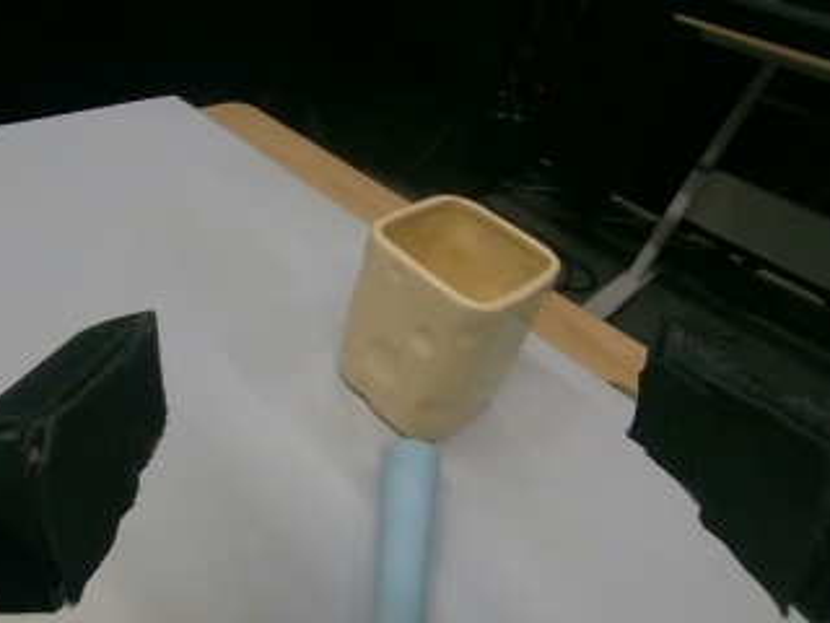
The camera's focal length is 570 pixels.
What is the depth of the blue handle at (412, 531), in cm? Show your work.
Physical span ≈ 2.4 cm
Opposite edges: (380, 530), (432, 532)
Span in the image = √((432 - 380)² + (532 - 530)²) = 52 px
Depth = focal length · physical span / span in the image = 570 · 2.4 / 52 = 26.3 cm
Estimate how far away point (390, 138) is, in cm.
168.9
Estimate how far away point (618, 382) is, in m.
0.433
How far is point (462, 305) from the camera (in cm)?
25.9
